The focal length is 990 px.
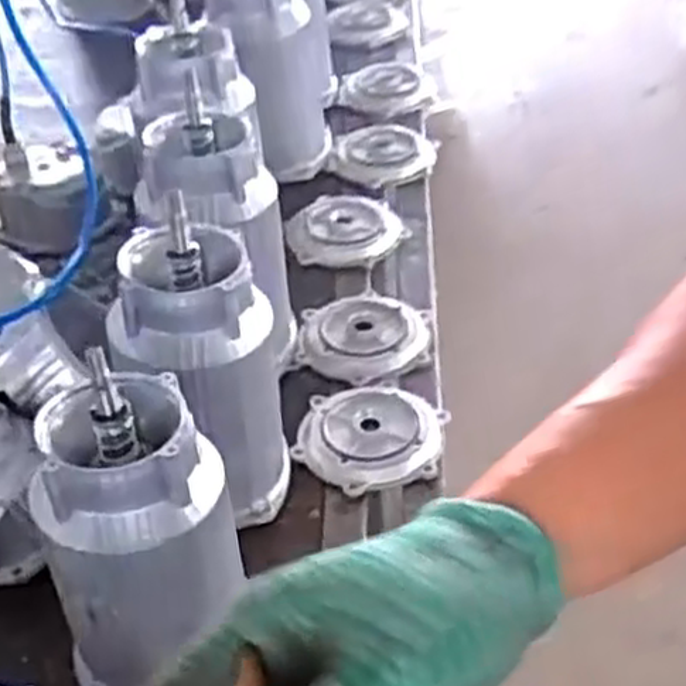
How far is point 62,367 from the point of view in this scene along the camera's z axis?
81.5 centimetres

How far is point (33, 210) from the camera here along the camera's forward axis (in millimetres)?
1136

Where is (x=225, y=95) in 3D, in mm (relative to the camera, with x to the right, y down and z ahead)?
(-111, -226, 1003)

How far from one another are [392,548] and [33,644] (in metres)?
0.504

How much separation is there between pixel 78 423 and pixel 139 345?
0.093m

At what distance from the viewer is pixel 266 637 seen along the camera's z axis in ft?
0.977

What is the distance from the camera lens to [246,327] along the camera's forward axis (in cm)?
71.9

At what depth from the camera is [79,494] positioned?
575mm

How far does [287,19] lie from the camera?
1161 mm

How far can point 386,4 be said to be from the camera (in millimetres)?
1612

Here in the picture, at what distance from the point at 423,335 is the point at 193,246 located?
305 mm

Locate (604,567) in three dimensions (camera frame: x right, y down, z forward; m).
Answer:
(0.099, 0.086, 0.366)

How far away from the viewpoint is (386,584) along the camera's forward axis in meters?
0.301

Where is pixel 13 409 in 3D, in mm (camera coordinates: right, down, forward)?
(-269, 57, 821)

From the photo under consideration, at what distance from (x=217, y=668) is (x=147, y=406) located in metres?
0.354

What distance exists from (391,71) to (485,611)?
1.192 metres

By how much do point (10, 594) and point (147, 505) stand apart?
0.810 ft

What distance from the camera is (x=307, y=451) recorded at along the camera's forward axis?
868 millimetres
